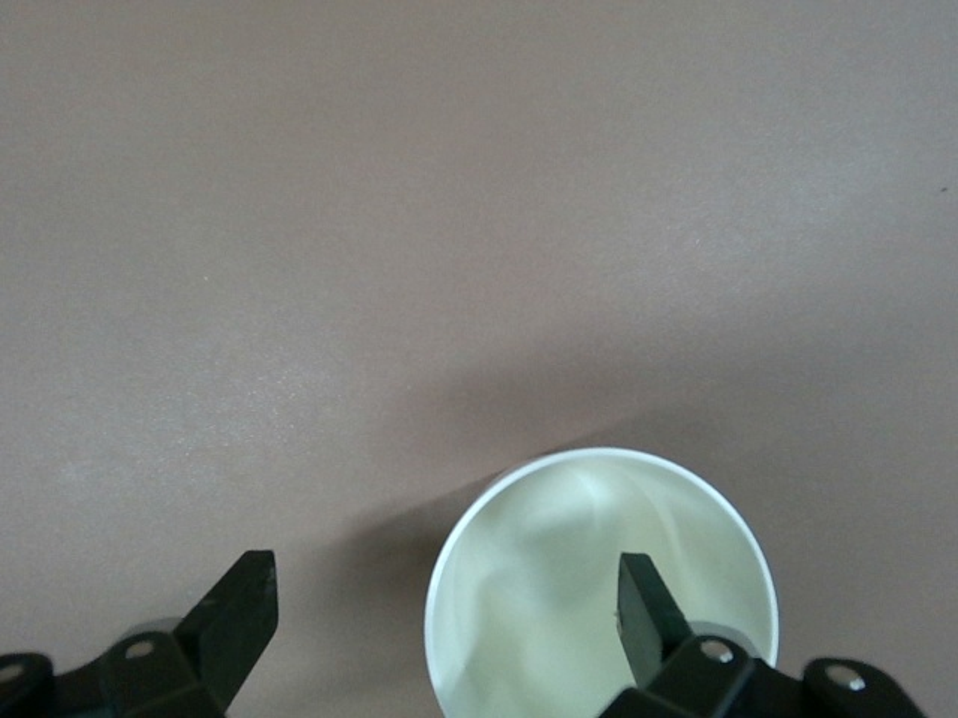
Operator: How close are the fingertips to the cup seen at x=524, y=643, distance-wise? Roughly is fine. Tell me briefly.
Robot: That's about 0.04 meters.
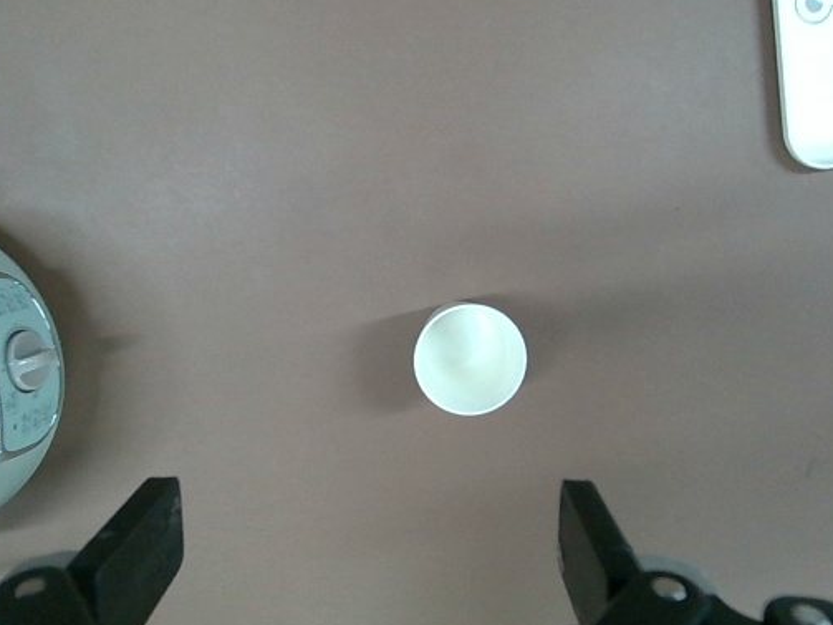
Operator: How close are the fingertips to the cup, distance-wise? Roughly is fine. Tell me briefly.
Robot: That's about 0.31 meters.
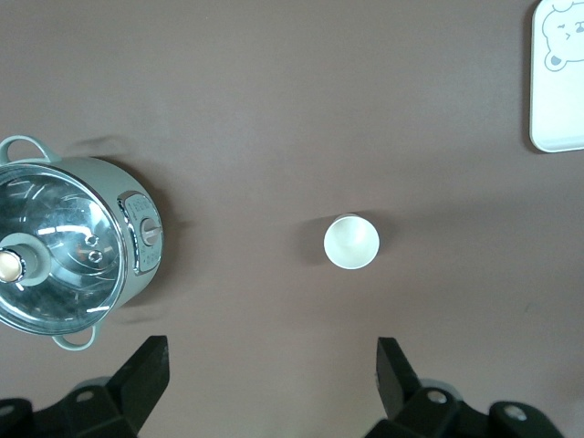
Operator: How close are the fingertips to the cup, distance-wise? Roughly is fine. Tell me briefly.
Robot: That's about 0.40 meters.
